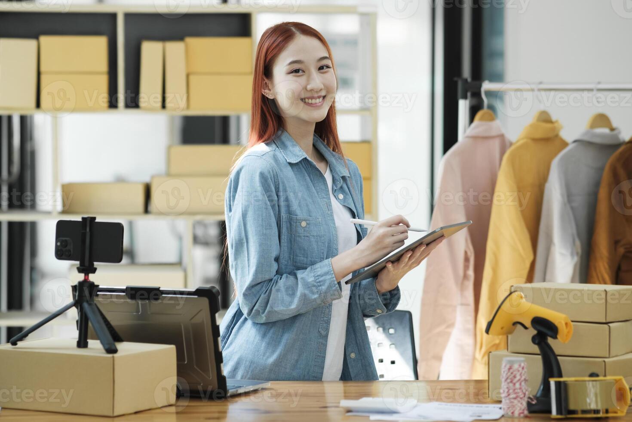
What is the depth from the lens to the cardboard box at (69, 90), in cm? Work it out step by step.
Opposite edges: (39, 92), (108, 92)
True size parallel to the image plane ≈ 30.6 cm
Apparent size = 108 − 39 = 69 px
Focal length ≈ 700 px
Depth = focal length × true size ÷ apparent size = 700 × 30.6 ÷ 69 = 310.4 cm
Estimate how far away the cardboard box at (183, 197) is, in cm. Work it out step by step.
Opposite edges: (150, 195), (224, 195)
True size parallel to the image plane ≈ 33.7 cm
Apparent size = 224 − 150 = 74 px
Depth = focal length × true size ÷ apparent size = 700 × 33.7 ÷ 74 = 318.8 cm
